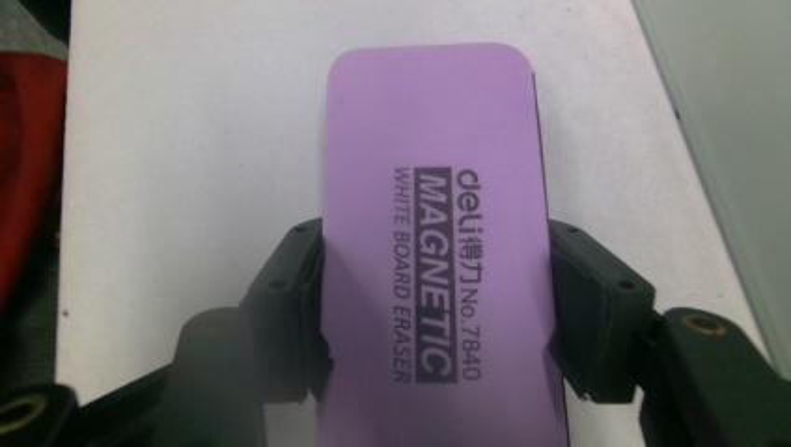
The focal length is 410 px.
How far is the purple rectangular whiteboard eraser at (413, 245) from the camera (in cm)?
8.5
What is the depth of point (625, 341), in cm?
7.0
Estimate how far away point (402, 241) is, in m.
0.085
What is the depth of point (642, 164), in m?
0.120
